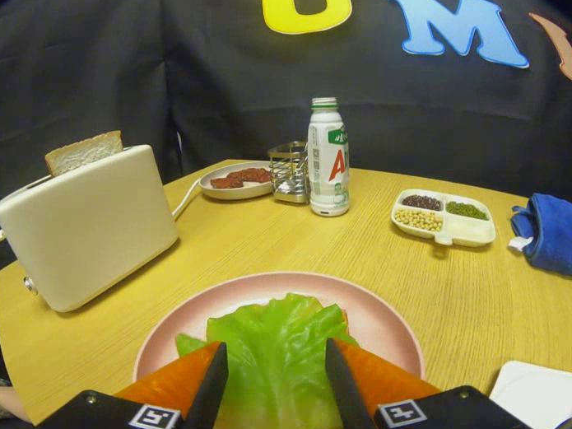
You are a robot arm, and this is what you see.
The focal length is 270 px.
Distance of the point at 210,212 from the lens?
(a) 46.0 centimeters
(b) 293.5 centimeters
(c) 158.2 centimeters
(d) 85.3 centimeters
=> a
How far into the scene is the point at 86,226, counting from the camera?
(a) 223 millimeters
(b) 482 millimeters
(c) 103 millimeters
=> a
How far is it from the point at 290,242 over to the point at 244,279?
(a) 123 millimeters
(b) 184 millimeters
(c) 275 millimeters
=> a
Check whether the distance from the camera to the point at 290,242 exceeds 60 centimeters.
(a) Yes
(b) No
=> b
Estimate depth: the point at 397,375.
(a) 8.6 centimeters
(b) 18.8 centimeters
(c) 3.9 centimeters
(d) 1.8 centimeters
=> a
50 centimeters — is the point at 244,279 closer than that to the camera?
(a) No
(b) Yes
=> b
